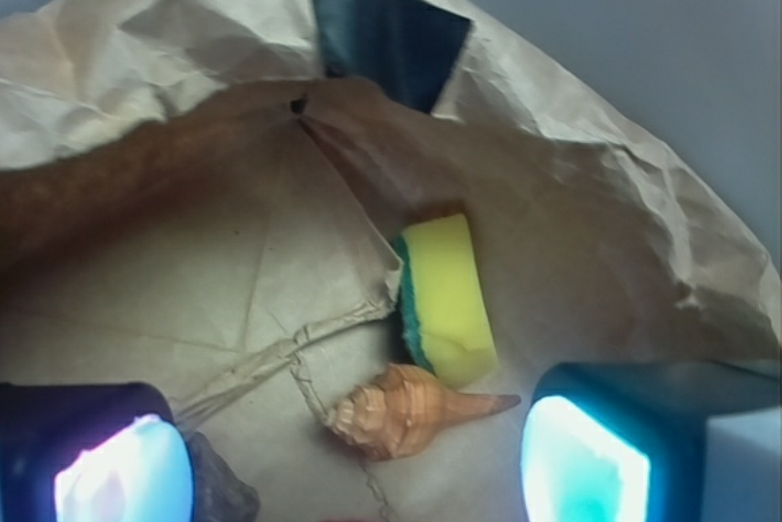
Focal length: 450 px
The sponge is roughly 0.029 m across.
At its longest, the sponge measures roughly 0.064 m.
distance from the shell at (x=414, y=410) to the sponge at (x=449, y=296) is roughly 0.042 m
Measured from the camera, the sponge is 0.157 m away.
